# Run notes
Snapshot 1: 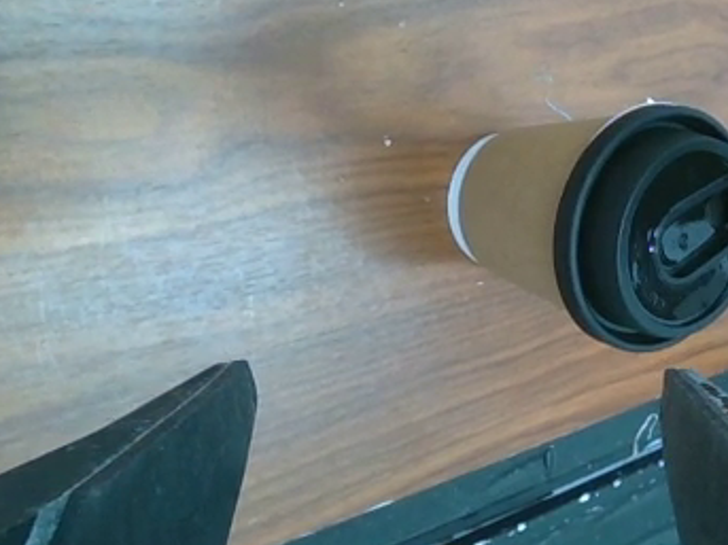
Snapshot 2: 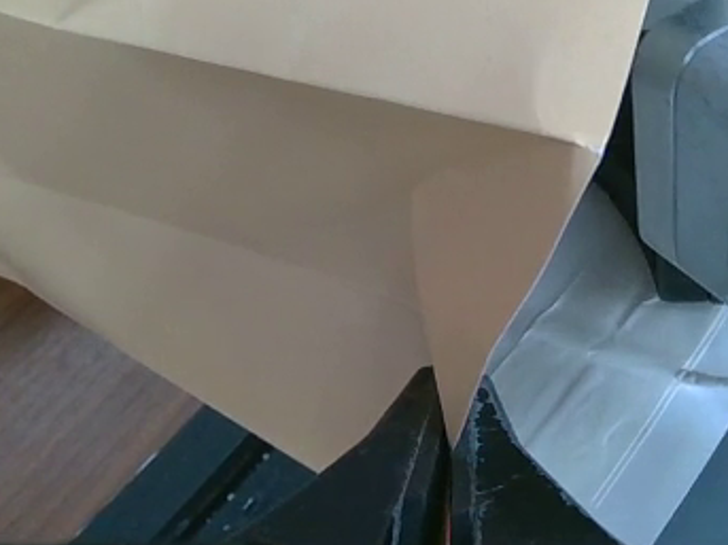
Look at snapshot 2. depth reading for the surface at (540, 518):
79 mm
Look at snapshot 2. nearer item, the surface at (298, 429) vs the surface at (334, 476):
The surface at (334, 476)
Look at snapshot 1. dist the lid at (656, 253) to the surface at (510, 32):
135 mm
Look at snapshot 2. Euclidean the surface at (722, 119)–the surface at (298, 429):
101 mm
